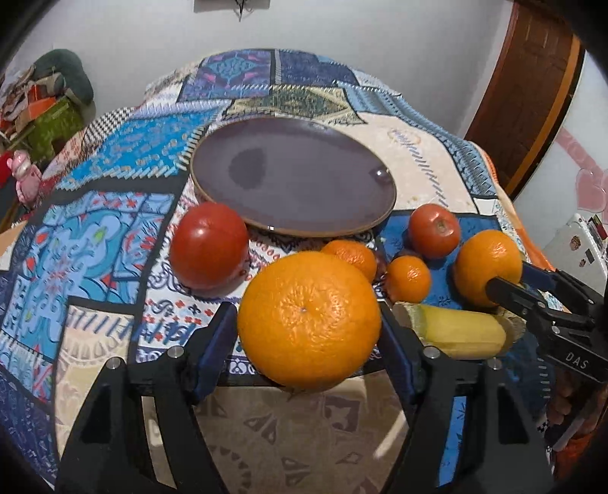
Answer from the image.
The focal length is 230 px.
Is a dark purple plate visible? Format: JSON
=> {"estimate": true}
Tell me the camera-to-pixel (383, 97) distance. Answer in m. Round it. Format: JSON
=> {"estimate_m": 0.46}
